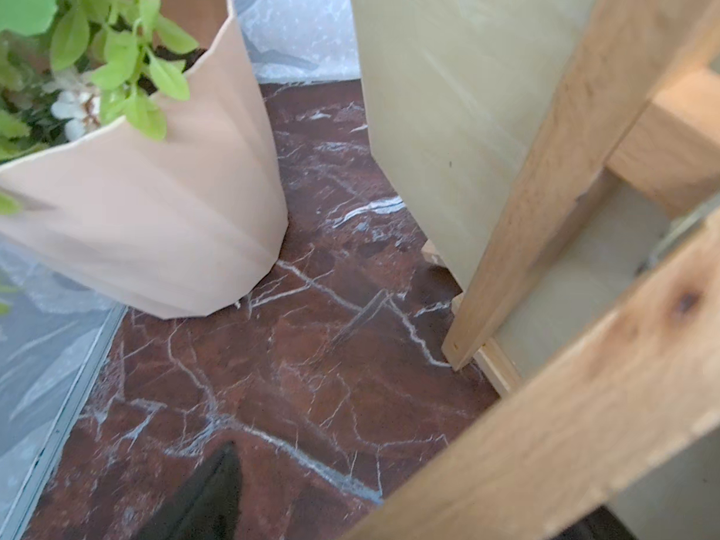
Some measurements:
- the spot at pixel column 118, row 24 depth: 155mm
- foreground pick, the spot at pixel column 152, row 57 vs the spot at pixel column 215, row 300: the spot at pixel column 152, row 57
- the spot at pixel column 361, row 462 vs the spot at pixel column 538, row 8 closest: the spot at pixel column 538, row 8
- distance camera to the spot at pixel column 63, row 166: 176mm
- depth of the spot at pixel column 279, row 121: 451mm
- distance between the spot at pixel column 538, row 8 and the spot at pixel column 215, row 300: 287mm
